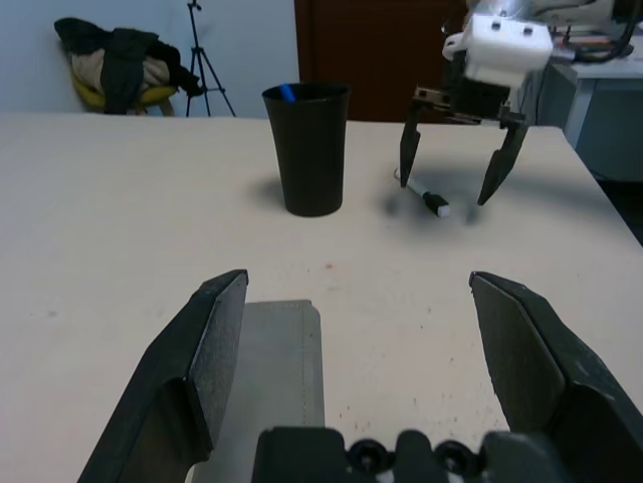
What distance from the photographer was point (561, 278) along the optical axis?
29.4 cm

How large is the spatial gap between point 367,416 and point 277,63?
2.210m

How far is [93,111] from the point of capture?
5.322 feet

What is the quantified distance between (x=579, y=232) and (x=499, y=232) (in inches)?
2.65

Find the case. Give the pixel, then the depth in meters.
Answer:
(270, 372), 0.203 meters

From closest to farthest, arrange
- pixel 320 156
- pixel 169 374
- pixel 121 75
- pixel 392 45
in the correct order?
pixel 169 374 < pixel 320 156 < pixel 121 75 < pixel 392 45

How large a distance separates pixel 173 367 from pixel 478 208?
1.213ft

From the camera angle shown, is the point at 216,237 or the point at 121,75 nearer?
the point at 216,237

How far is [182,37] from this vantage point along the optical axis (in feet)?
6.987

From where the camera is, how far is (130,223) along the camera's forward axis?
402 mm

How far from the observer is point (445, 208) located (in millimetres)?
378

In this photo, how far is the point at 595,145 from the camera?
178.9cm

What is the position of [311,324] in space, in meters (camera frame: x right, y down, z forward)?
(-0.008, 0.048, 0.235)

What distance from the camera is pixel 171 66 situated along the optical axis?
1515 mm

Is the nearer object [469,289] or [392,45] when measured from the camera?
[469,289]

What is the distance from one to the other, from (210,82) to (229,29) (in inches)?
11.97

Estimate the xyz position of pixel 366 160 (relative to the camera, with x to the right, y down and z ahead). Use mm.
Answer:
(53, -110, 517)

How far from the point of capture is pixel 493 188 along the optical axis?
0.333 meters
